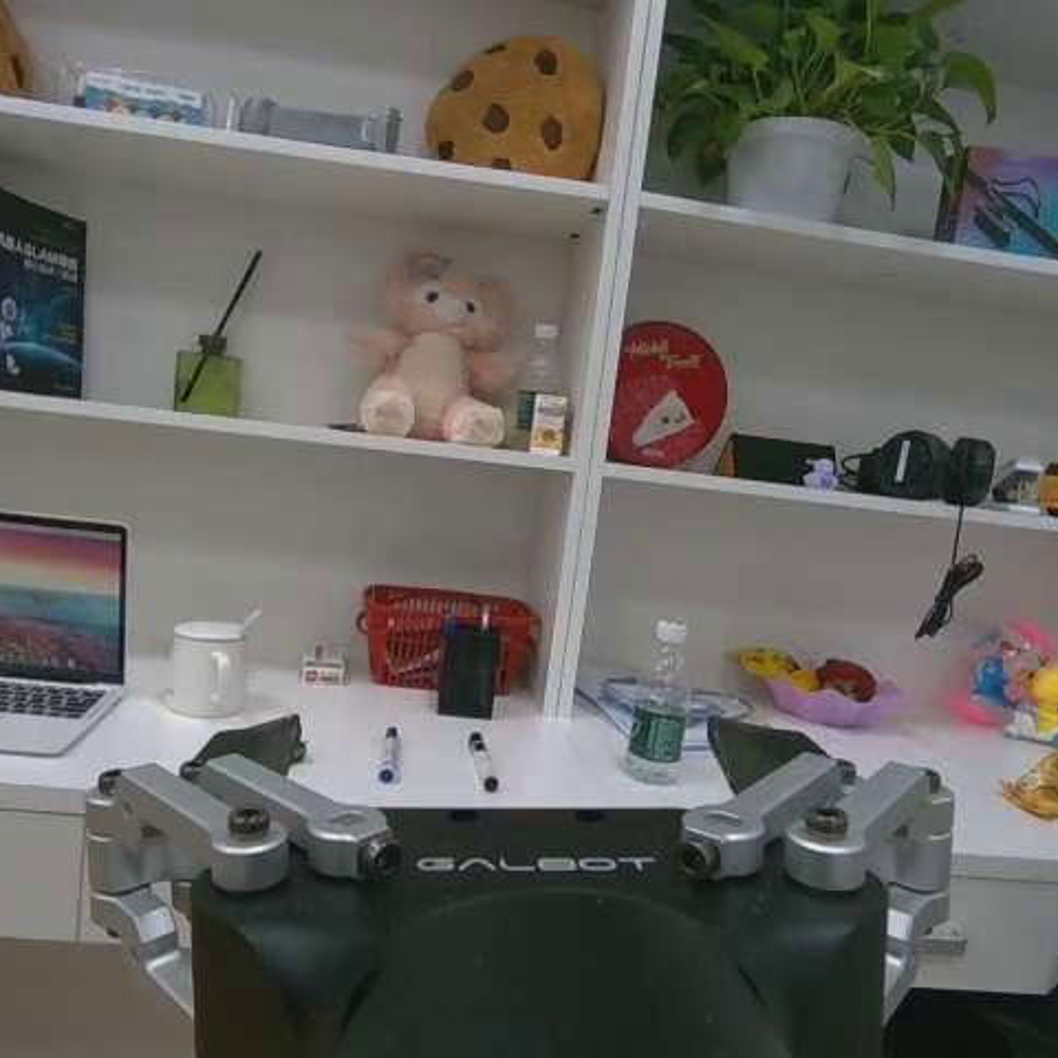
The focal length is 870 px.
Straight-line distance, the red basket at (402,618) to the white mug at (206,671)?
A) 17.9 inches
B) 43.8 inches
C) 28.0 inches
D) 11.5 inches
D
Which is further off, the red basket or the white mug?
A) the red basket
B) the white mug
A
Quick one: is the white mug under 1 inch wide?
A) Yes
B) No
B
